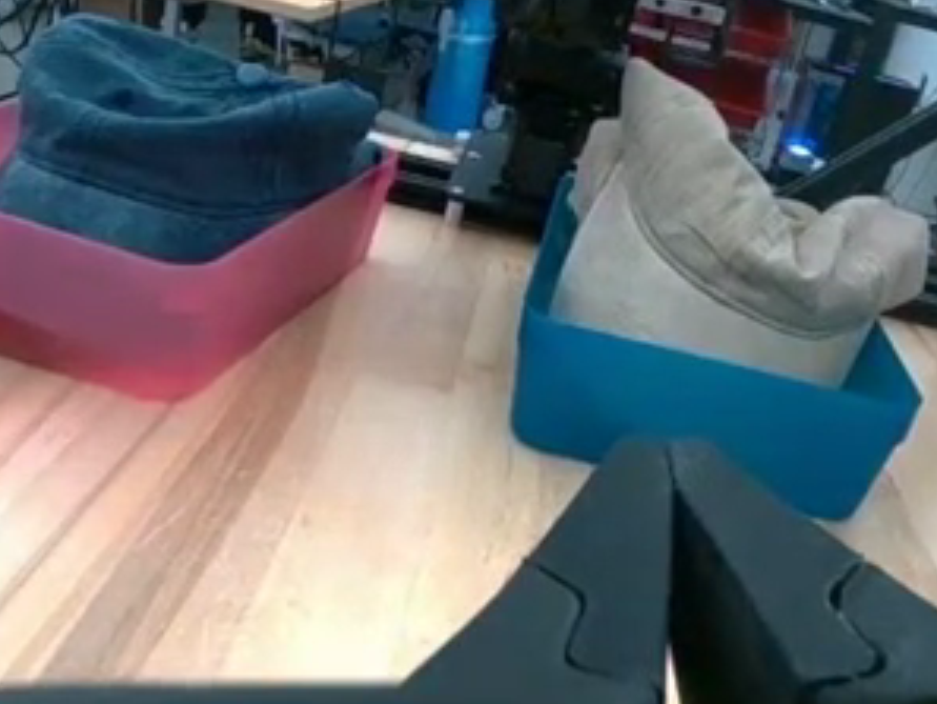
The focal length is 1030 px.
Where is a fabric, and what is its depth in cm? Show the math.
Position in the image: (181, 146)
Opposite edges: (23, 107), (324, 192)
Apparent size = sqrt((324 - 23)^2 + (192 - 107)^2) = 313 px
Real size ≈ 14.6 cm
Distance = focal length * real size / apparent size = 1030 * 14.6 / 313 = 48.0 cm
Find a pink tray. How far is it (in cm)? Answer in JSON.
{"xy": [140, 323], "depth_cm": 42.1}
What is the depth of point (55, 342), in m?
0.435
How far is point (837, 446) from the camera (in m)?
0.453
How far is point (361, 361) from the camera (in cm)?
51.6
